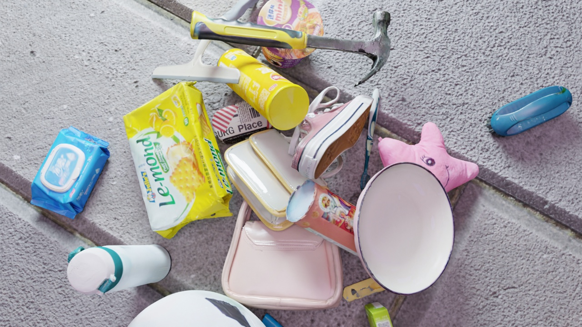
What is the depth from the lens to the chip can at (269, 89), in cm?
69.0
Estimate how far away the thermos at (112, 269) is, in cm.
63.1
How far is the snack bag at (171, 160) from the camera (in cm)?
71.4
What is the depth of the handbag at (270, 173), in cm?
70.6
